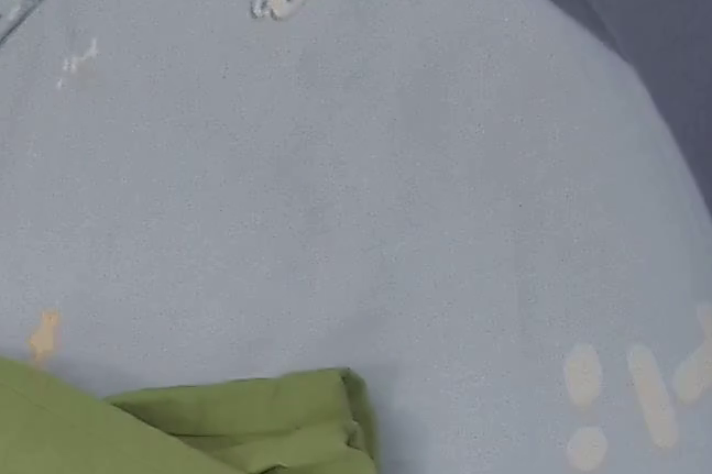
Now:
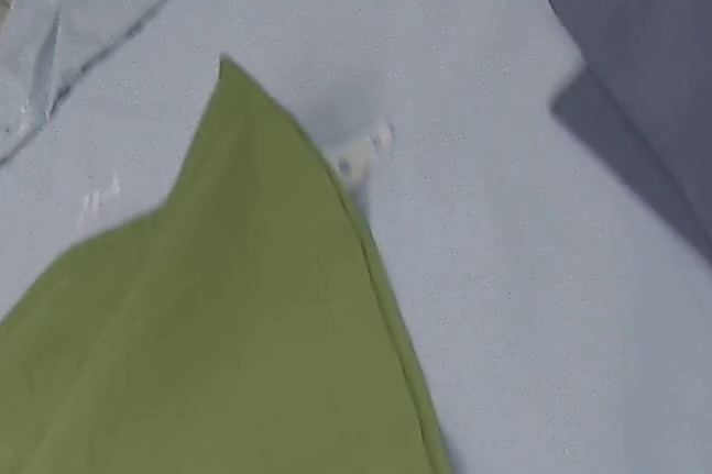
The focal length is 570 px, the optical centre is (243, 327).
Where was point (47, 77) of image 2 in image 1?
out of view
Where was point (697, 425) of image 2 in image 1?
[576, 162]
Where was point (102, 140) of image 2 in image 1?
[84, 11]
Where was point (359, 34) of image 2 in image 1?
out of view
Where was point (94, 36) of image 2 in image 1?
out of view
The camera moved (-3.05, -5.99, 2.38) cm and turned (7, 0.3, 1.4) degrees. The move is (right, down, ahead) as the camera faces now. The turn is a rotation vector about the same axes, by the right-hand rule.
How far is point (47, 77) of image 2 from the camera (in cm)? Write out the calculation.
Match in image 1: out of view, so can't triangulate
Estimated depth ≈ 58.3 cm
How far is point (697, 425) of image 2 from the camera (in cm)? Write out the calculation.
Match in image 1: (576, 162)
Lens distortion: too large to triangulate
Estimated depth ≈ 13.3 cm
